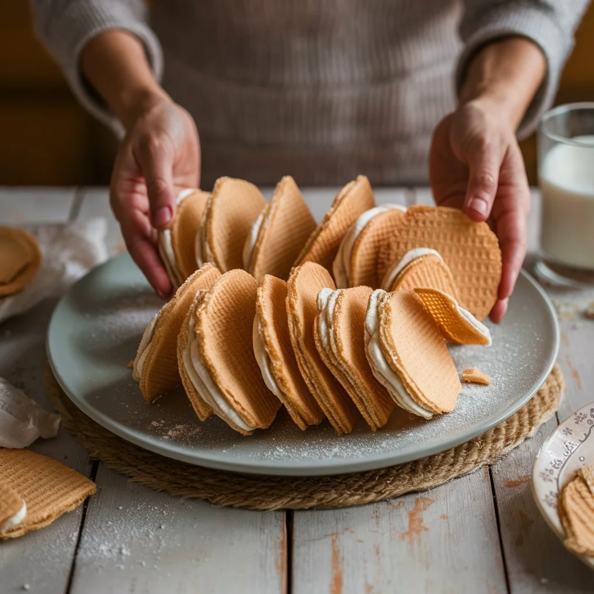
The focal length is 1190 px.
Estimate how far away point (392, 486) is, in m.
0.757
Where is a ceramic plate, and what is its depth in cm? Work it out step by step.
Location: (279, 447)
Edge pixels: (54, 372), (528, 397)
Apparent size = √((528 - 54)² + (397 - 372)²) = 475 px
Physical size ≈ 32.1 cm
Depth = focal length · physical size / apparent size = 1190 · 32.1 / 475 = 80.4 cm
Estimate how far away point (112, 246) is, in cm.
113.6
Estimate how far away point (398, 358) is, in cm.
74.5
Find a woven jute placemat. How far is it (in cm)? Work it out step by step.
Location: (305, 486)
Edge pixels: (95, 458), (554, 412)
Apparent size = √((554 - 95)² + (458 - 412)²) = 461 px
Physical size ≈ 29.9 cm
Depth = focal length · physical size / apparent size = 1190 · 29.9 / 461 = 77.2 cm
